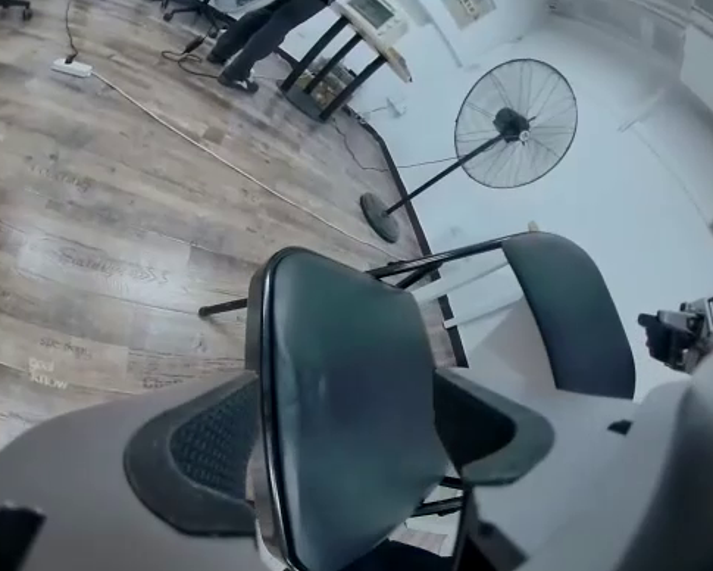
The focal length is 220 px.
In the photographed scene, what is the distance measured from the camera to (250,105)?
1.00 metres

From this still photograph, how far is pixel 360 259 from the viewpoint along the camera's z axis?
121.3 centimetres

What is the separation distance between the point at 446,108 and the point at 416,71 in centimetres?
63.9

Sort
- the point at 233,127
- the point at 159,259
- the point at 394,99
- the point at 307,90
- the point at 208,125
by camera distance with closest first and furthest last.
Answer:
the point at 159,259 → the point at 208,125 → the point at 233,127 → the point at 307,90 → the point at 394,99

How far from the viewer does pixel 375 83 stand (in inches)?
82.47

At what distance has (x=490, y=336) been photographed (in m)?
1.54

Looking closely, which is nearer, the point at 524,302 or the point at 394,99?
the point at 524,302

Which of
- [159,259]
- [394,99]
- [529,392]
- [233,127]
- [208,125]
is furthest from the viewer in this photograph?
[394,99]

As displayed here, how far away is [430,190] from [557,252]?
79.10 inches

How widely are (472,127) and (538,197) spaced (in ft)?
3.10

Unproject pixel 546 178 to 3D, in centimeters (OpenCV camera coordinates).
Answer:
(154.9, -83.5, 136.1)

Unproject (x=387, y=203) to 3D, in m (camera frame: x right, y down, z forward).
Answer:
(0.285, -0.746, 1.933)

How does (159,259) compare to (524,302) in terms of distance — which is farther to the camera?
(524,302)

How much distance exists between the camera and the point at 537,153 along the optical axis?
3.347 ft

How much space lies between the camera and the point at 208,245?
603mm

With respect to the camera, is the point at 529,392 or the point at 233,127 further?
the point at 529,392

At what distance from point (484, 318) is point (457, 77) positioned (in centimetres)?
290.3

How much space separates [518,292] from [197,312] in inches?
73.93

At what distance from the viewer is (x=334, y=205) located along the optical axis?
4.049 feet

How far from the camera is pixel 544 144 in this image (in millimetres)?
964

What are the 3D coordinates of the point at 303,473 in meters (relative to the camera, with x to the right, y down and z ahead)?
(-0.049, 0.181, 0.176)

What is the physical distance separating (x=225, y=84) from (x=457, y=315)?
2294mm

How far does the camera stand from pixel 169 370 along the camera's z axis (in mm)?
422
